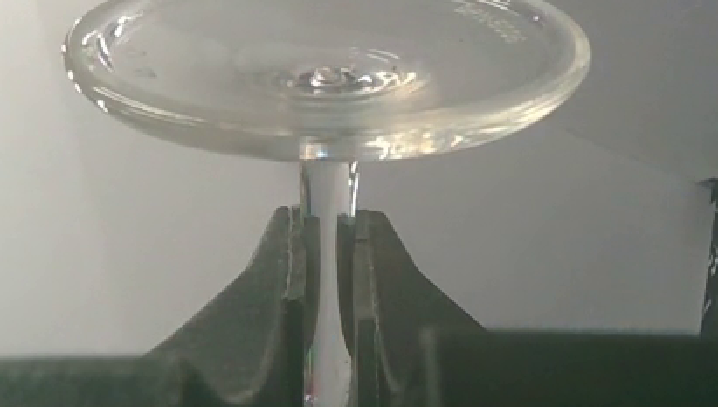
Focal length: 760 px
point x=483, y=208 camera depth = 0.954 m
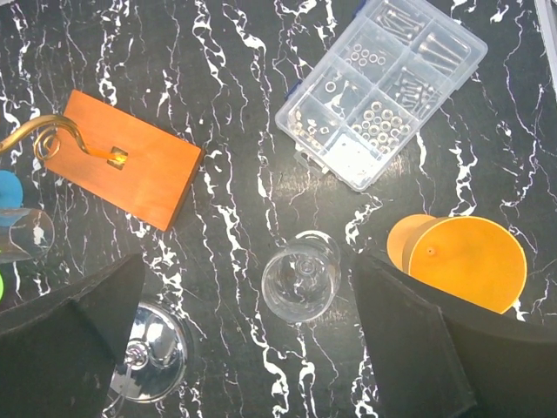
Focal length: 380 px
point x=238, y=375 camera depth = 0.500 m
